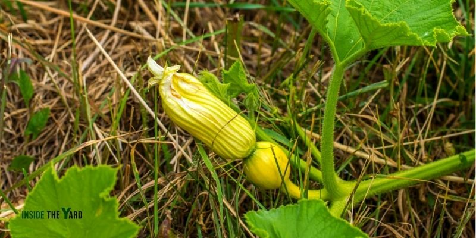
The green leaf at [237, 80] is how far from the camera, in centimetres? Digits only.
63.9
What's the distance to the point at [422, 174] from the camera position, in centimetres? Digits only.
66.3
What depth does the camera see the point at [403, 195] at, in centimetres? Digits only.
70.2
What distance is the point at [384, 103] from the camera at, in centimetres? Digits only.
78.8
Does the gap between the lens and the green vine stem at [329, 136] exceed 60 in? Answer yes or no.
No.
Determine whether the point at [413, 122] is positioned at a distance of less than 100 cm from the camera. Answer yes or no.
Yes.
